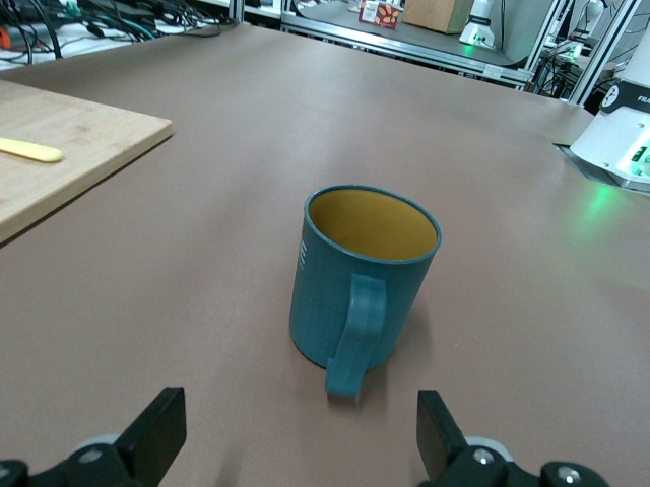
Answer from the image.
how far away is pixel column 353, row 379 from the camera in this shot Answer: 0.208 m
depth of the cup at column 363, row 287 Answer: 0.192 m
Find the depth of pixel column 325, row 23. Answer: 1.817 m
